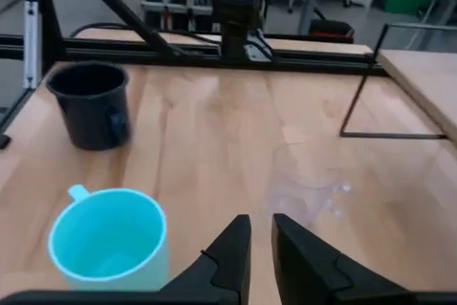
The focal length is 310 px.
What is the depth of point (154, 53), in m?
0.628
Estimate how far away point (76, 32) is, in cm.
68.5
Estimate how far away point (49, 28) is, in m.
0.564
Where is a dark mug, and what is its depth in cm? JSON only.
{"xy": [87, 85], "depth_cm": 43.7}
